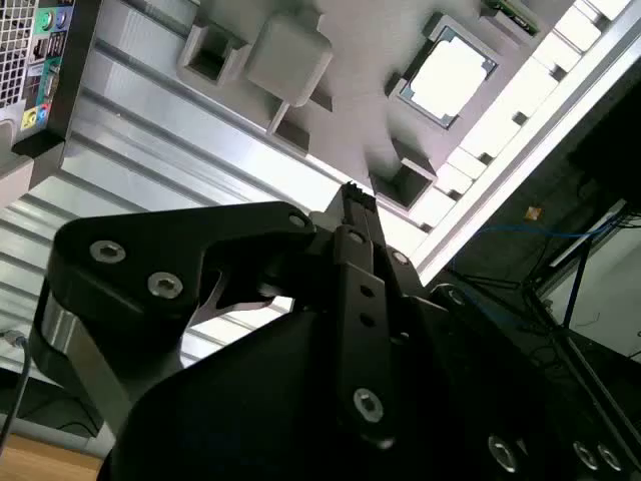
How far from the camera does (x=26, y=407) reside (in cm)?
132.7

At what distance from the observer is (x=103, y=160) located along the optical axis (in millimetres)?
333

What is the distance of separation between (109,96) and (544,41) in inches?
12.90

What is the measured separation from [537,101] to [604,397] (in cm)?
99.7

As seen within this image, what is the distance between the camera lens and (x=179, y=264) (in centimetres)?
8.3

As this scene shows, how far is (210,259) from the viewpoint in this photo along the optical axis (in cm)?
9.6

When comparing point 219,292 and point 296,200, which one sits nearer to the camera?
point 219,292

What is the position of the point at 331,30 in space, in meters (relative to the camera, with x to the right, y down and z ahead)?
(0.008, -0.145, 0.274)

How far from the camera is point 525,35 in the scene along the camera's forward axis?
255mm

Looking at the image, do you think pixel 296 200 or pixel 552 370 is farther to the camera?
pixel 552 370

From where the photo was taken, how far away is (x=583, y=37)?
0.925 ft

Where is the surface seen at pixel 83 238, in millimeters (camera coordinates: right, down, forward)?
(-47, 0, 78)

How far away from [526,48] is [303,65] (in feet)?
0.67

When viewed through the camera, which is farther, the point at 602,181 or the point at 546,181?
the point at 546,181

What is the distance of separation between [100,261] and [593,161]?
1354 millimetres

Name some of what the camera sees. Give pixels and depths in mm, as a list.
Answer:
- cpu (451, 75): 277 mm

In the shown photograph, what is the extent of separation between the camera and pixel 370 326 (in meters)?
0.09

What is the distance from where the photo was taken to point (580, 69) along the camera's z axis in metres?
0.29
